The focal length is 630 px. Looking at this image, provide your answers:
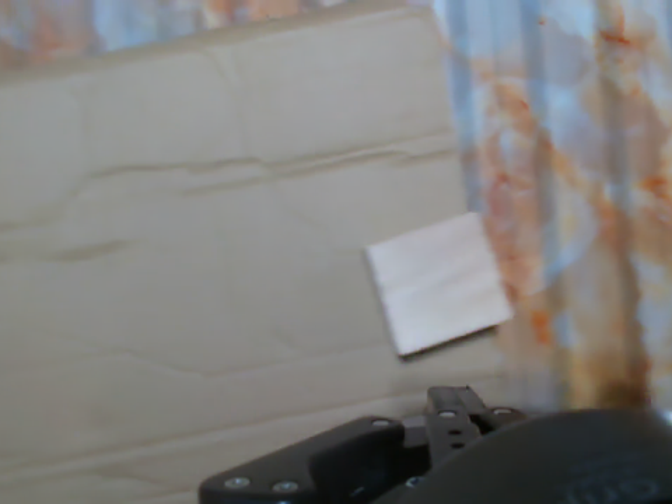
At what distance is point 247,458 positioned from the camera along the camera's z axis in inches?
14.68

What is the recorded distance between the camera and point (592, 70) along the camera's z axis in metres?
0.39

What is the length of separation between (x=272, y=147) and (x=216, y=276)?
0.09 m

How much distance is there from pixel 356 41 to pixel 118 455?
0.935ft

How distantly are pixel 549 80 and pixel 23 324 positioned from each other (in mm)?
351

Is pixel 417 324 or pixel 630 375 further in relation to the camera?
pixel 630 375

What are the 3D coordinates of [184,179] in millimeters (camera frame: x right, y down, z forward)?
(-92, -44, 385)

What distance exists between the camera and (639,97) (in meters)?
0.39

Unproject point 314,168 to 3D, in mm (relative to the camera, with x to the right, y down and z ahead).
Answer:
(-13, -50, 383)

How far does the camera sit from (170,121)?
15.23 inches

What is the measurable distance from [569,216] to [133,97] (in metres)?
0.28

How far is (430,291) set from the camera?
32.0 centimetres

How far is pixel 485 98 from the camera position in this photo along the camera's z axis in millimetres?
391

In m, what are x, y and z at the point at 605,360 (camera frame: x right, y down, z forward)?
(0.162, 0.065, 0.379)

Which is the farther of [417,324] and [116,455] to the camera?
[116,455]

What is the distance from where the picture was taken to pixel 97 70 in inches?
15.39

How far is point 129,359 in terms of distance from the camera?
378 millimetres

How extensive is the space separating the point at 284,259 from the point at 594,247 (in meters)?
0.19

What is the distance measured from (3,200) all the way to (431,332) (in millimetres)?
267

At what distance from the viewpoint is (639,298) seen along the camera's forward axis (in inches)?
15.00

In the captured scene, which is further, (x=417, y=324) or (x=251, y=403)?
(x=251, y=403)
